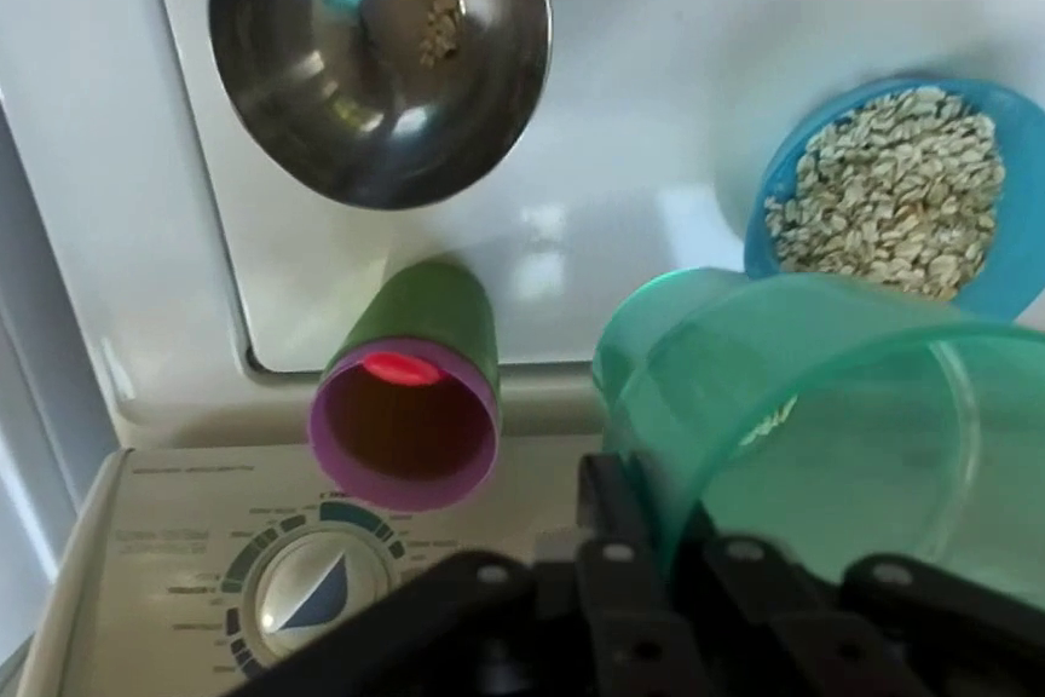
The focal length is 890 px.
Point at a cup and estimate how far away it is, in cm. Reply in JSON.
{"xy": [405, 403], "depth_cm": 40.4}
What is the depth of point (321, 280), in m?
0.43
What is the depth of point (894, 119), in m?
0.35
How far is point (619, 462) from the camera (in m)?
0.17
